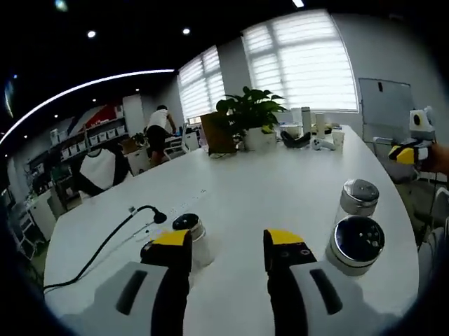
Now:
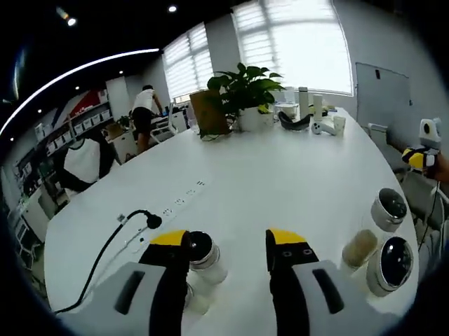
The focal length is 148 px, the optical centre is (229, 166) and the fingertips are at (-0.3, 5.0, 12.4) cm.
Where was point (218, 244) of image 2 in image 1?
[213, 237]
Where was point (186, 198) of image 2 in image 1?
[191, 202]
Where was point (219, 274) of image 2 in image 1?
[207, 254]
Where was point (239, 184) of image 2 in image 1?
[238, 192]
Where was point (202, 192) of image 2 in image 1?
[205, 198]
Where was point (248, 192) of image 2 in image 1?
[246, 199]
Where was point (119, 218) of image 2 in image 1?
[130, 209]
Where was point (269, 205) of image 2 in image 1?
[264, 209]
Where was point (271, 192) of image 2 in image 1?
[267, 199]
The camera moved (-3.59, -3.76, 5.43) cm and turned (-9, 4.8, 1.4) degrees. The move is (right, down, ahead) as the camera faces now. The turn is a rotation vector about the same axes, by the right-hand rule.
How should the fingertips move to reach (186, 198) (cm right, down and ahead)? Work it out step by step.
Same point in image 1: (191, 202)
Lens distortion: small
Without the rotation = (191, 202) rotated by (9, -4.8, -1.4) degrees = (179, 180)
Disparity in y = 180 − 198 = -18 px
Pixels from centre = 180 − 166 = 14 px
Depth = (focal length × move down − pixels from centre × move ahead) ÷ disparity = (148 × (-3.76) − 14 × 5.43) ÷ (-18) = (-556.48 − 76.02) ÷ (-18) = -632.5 ÷ (-18) = 35.1 cm
Right of the camera ≈ -10.5 cm
Down from the camera ≈ 8.0 cm
From the fingertips = (right, down, depth) − fingertips = (-10.5, 8.0, 35.1) − (-0.3, 5.0, 12.4) = (-10.2, 3.0, 22.7) cm
Between the fingers? no
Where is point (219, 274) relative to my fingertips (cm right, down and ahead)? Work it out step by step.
Same point in image 1: (207, 254)
Lens distortion: too large to triangulate
Estimated depth ≈ 15.8 cm
Right of the camera ≈ -1.2 cm
Down from the camera ≈ 14.3 cm
From the fingertips = (right, down, depth) − fingertips = (-1.2, 14.3, 15.8) − (-0.3, 5.0, 12.4) = (-0.9, 9.3, 3.4) cm
Between the fingers? no
